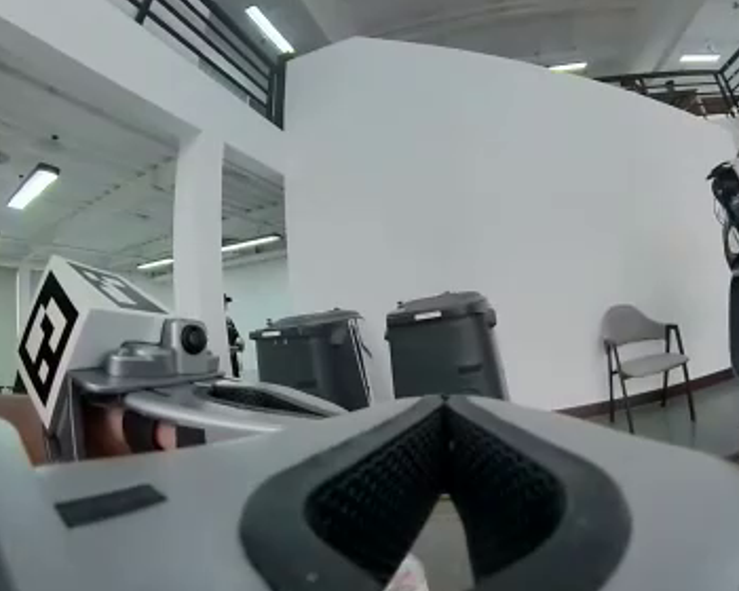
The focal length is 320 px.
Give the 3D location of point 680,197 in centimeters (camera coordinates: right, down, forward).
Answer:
(224.1, -63.8, 154.3)

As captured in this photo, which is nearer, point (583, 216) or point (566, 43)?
point (583, 216)

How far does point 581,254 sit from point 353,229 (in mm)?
1689

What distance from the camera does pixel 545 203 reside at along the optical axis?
1919 millimetres

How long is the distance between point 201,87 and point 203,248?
1.051m

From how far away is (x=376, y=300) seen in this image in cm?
237.5

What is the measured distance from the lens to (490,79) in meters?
1.974

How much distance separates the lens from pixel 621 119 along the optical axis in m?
1.646

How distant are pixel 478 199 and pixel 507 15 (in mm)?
4405

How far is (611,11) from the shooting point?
122.63 inches

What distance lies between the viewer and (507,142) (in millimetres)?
1972

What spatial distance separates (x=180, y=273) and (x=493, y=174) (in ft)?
7.026

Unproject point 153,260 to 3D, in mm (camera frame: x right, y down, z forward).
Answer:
(-3388, -420, 4754)

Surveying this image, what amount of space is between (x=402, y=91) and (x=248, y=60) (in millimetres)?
1409

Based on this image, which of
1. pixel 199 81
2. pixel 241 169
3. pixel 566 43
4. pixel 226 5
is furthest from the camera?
pixel 566 43

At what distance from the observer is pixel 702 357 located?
156.6cm

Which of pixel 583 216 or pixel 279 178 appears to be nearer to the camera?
pixel 583 216

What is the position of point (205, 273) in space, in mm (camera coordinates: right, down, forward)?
(-973, -106, 1886)

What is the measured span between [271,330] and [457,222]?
1.385m

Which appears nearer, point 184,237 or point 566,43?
point 184,237

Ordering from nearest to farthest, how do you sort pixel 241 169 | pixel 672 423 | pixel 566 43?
pixel 672 423
pixel 241 169
pixel 566 43

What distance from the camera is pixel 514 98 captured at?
192.5 cm

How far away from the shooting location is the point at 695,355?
158.6 centimetres
